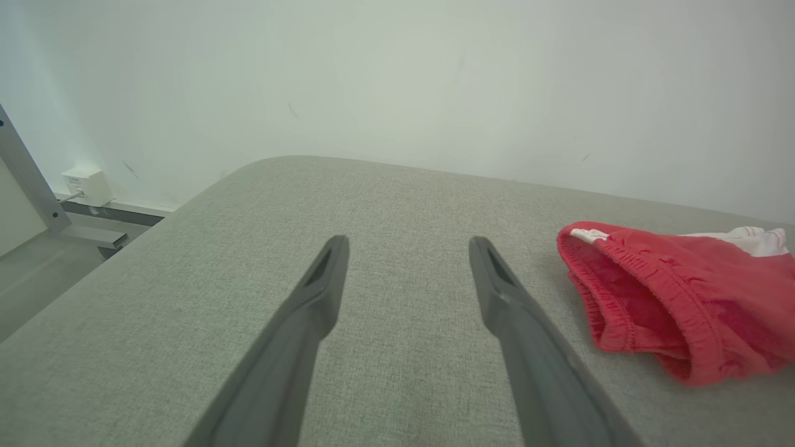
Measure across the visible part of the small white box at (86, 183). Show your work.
Physical size ≈ 11.5 cm
Opposite edges: (79, 165), (96, 205)
Size in pixels = sqrt((96 - 79)^2 + (205 - 165)^2) = 43 px
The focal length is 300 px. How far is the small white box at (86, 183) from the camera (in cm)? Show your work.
Depth = focal length * physical size / size in pixels = 300 * 11.5 / 43 = 80.2 cm
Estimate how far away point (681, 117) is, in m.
0.510
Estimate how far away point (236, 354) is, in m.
0.190
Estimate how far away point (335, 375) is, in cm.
18.2
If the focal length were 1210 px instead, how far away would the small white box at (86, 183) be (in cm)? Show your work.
Depth = focal length * physical size / size in pixels = 1210 * 11.5 / 43 = 323.6 cm
